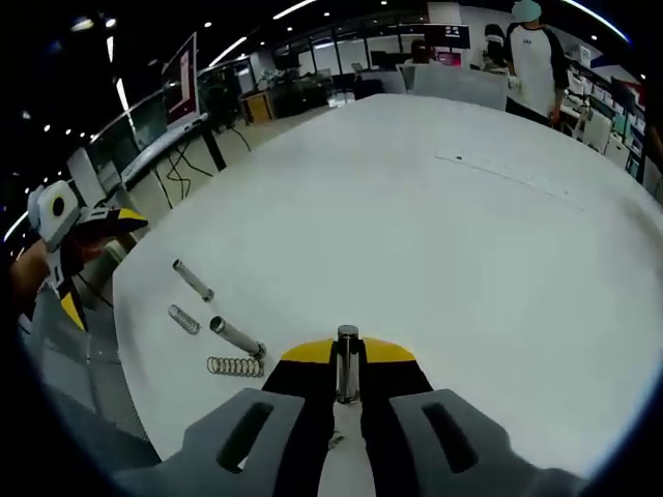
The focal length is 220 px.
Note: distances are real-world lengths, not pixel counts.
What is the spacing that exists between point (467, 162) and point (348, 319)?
12.97 inches

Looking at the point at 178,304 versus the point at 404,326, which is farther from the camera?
the point at 178,304

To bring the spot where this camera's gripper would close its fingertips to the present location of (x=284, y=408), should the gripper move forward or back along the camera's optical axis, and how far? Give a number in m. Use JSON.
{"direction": "back", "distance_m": 0.076}

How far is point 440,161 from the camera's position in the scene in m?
0.325

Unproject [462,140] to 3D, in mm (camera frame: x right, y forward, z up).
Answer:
(266, 383, 231)

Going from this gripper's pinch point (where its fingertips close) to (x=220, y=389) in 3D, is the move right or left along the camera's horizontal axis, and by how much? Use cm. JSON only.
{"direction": "left", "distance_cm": 10.7}

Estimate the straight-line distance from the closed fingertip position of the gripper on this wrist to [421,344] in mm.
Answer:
61

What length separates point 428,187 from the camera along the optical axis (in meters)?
0.277

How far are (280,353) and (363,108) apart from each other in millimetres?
788

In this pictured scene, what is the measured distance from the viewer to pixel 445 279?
0.179 meters

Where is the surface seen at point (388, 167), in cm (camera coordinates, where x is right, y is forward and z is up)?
(7.9, 33.2, 12.7)

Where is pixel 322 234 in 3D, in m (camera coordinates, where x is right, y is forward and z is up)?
(-0.019, 0.247, 0.014)

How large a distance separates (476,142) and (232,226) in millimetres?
503

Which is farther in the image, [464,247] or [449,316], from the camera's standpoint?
[464,247]

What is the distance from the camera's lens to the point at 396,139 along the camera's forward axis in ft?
1.363

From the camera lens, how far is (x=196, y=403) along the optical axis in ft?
0.418

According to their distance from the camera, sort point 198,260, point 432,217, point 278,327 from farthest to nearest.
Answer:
1. point 198,260
2. point 432,217
3. point 278,327

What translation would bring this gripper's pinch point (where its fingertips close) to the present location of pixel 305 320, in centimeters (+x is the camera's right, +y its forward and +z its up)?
(-3.3, 5.2, -0.1)

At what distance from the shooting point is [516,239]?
0.188 metres

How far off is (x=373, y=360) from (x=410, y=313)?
9.0 centimetres

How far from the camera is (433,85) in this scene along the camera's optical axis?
2.629 feet

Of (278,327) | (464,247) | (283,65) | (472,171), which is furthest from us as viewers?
(283,65)

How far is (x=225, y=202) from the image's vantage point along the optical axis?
0.355m

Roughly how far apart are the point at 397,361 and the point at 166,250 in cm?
39.8

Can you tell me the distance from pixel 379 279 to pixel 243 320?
0.436 ft

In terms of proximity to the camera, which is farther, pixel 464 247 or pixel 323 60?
pixel 323 60

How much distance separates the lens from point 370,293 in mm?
185
